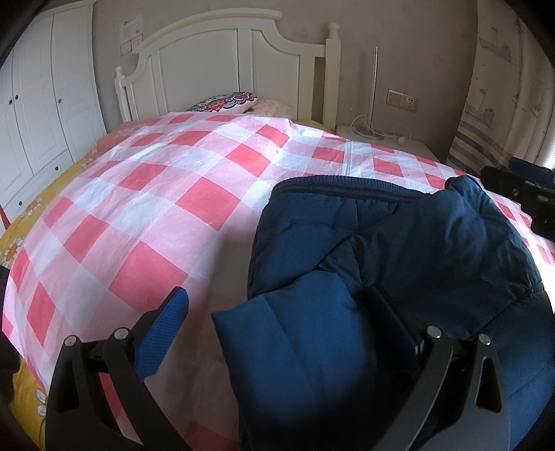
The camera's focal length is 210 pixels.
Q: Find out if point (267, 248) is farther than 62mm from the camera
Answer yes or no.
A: Yes
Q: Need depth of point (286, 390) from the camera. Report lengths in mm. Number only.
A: 71
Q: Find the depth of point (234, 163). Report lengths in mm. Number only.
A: 278
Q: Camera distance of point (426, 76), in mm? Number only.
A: 661
